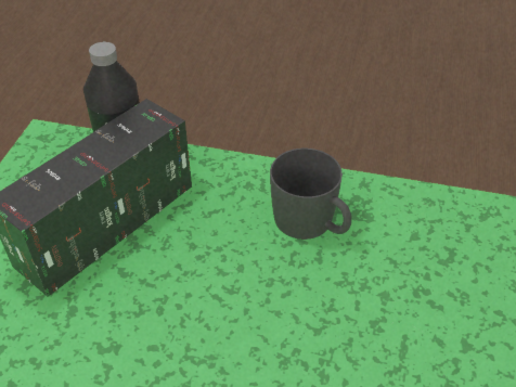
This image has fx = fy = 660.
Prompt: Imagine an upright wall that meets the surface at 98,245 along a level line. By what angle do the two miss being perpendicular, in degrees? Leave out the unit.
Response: 90

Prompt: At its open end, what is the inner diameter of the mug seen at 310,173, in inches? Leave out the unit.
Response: 3.1

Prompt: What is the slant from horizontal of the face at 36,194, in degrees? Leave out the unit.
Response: 0

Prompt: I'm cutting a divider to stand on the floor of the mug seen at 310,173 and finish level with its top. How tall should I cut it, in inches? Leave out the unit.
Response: 2.9

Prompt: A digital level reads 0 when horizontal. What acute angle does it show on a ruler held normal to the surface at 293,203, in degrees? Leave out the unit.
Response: 2

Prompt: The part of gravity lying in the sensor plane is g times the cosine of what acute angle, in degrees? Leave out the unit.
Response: 45

